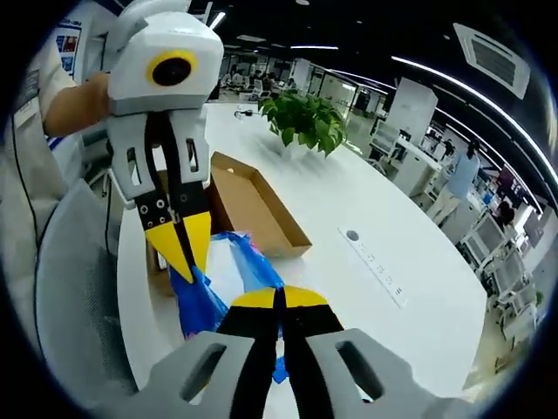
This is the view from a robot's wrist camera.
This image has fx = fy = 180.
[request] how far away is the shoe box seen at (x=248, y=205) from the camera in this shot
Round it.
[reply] Approx. 42 cm
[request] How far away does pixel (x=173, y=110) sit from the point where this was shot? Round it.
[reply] Approx. 11 cm
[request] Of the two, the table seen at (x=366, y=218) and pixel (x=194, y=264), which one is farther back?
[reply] The table seen at (x=366, y=218)
